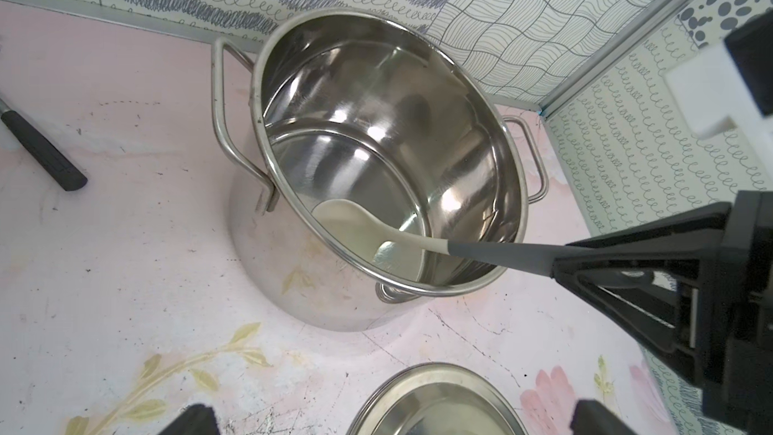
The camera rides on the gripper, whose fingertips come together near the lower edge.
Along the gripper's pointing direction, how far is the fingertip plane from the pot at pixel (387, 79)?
38.3 cm
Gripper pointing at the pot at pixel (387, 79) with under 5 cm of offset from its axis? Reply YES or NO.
YES
